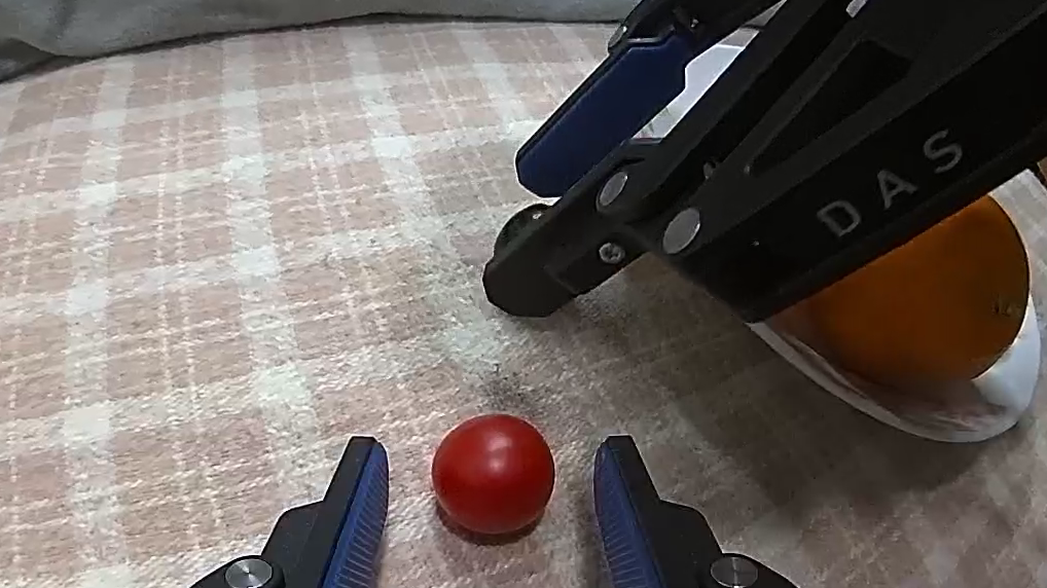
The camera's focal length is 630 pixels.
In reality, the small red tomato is 24mm wide.
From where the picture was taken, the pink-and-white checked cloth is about 131mm away.
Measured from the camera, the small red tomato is 118mm away.
